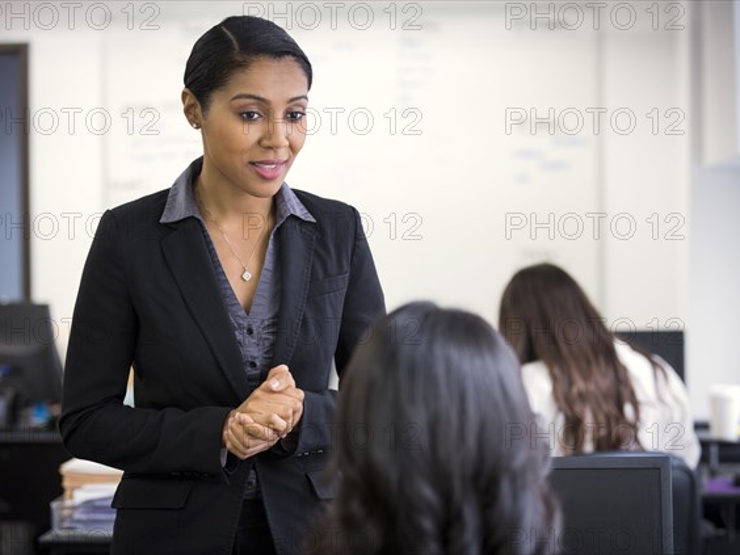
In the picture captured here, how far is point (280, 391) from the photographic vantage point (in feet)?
4.68

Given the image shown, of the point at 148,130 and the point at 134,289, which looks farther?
the point at 148,130

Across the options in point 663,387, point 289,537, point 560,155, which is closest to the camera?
point 289,537

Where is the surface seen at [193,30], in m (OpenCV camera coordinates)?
(-0.77, -1.08, 4.44)

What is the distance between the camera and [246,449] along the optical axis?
144cm

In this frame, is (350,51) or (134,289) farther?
(350,51)

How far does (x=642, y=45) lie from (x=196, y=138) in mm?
1974

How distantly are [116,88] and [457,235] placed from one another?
1.64 metres

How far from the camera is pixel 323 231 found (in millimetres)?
1636

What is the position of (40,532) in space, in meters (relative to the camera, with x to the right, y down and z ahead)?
(-1.23, 0.95, 3.79)

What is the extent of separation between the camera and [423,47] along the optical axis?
4.36 metres

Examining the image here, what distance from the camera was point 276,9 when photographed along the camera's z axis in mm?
4368

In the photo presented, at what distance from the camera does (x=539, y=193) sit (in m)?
4.35

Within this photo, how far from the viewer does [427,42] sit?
436 centimetres

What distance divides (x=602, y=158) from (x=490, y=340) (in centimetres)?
352

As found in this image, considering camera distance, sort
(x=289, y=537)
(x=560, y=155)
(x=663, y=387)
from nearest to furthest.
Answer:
1. (x=289, y=537)
2. (x=663, y=387)
3. (x=560, y=155)

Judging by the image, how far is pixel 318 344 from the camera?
158 cm

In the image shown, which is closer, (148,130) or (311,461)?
(311,461)

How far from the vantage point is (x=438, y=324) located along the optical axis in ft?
3.24

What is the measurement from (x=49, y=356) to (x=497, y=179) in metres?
2.00

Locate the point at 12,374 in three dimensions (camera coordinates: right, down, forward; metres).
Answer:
(-1.47, 0.40, 4.18)

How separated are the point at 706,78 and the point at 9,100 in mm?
4351

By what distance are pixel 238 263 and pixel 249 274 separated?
28 millimetres
